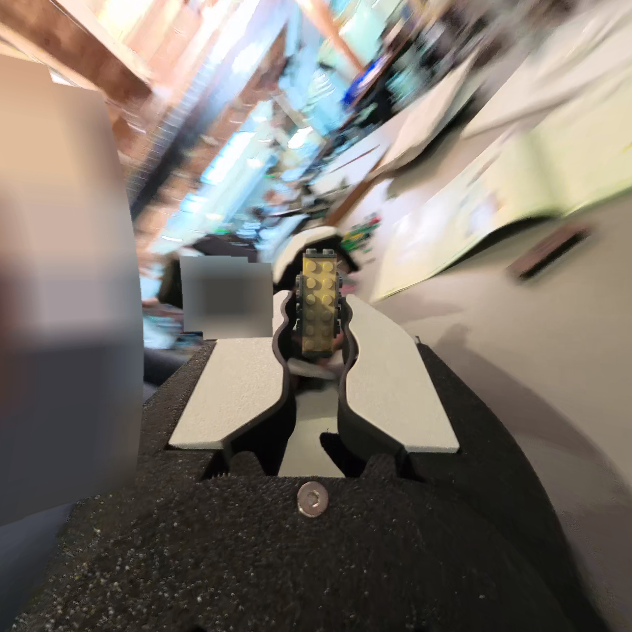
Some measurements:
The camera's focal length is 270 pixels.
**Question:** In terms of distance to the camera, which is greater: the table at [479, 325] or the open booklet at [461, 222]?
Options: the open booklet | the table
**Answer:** the open booklet

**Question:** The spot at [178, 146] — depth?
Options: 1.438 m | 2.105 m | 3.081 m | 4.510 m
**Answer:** 4.510 m

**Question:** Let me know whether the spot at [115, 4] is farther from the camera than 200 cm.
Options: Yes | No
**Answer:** Yes

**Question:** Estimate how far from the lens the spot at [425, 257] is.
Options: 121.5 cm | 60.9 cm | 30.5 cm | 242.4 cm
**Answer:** 30.5 cm

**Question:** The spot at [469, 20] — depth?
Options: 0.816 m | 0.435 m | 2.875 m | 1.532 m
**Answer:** 2.875 m

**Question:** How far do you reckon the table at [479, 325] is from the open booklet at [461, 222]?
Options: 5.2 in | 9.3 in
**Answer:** 5.2 in

